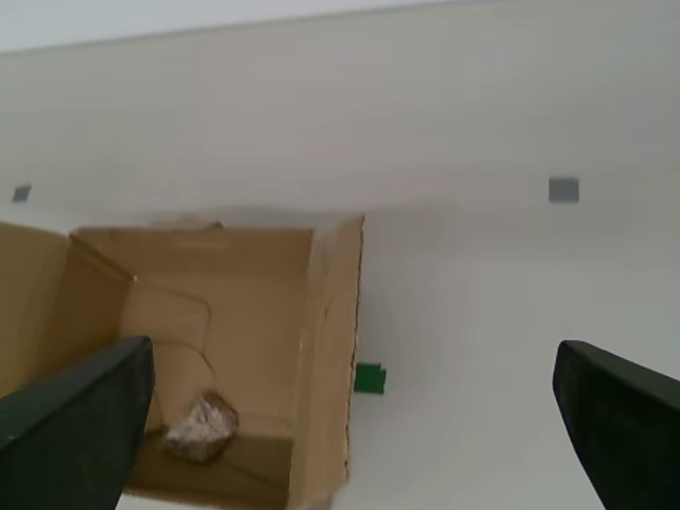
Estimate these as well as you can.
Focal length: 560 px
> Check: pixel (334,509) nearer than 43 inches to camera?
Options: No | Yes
Yes
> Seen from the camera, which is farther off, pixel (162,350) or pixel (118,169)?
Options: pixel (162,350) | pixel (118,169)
pixel (118,169)
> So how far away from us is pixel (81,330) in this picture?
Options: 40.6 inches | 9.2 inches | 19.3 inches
19.3 inches
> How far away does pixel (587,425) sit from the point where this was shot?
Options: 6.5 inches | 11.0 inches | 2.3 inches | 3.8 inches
3.8 inches
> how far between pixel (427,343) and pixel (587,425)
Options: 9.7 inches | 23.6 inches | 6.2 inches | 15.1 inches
15.1 inches
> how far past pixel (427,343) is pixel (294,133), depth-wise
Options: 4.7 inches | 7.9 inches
4.7 inches
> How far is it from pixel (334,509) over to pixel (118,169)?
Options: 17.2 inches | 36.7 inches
17.2 inches
